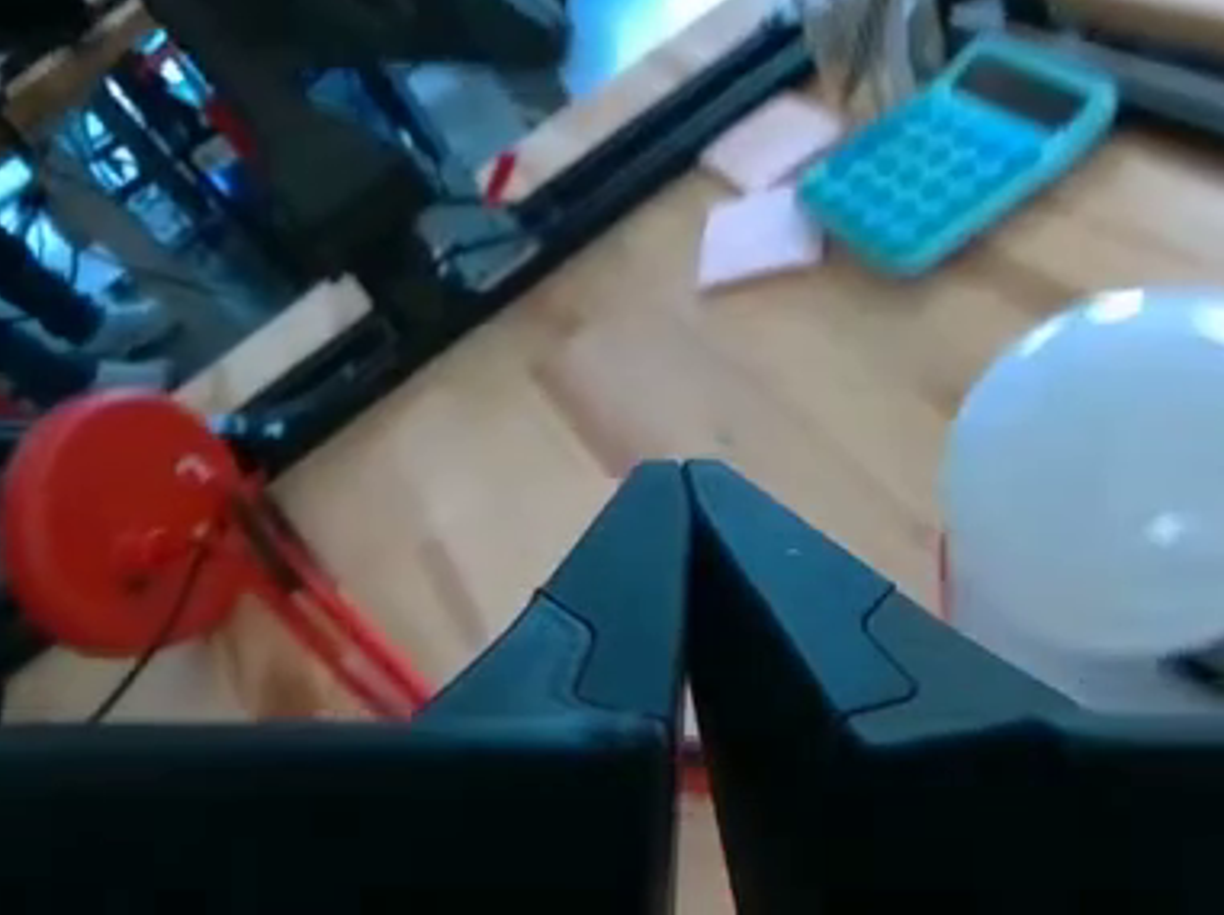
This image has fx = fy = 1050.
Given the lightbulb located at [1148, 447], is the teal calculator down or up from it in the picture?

Up.

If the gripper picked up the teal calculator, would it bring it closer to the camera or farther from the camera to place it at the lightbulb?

Closer.

